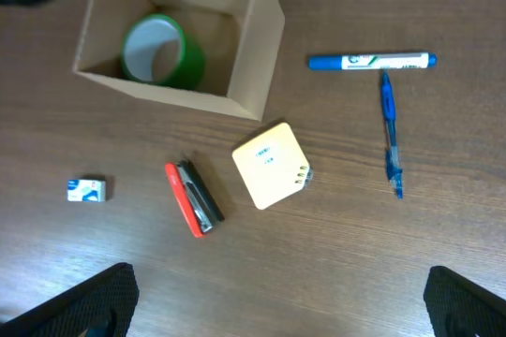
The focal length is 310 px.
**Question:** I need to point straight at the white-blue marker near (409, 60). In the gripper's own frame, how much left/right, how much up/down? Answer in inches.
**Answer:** Move the gripper 5.4 inches right and 1.6 inches up.

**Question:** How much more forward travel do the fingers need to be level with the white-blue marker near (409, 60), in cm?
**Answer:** About 28.1 centimetres.

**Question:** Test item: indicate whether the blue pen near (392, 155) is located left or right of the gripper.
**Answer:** The answer is right.

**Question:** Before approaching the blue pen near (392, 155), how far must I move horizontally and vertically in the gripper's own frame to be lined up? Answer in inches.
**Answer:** Aligning the claw with the blue pen near (392, 155) in the gripper's frame takes 4.8 inches right and 2.3 inches down.

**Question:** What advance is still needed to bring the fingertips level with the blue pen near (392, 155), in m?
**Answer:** About 0.244 metres along the axis.

